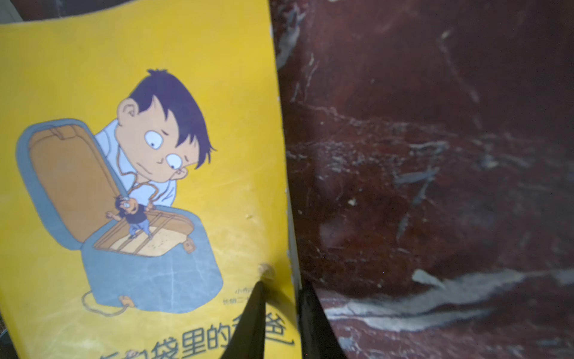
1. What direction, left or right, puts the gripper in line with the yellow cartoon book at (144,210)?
Left, that's it.
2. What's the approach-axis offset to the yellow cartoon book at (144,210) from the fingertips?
Still 0.8in.
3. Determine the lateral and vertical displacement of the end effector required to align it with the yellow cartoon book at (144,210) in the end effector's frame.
The gripper should go 2.8in to the left and 1.1in up.
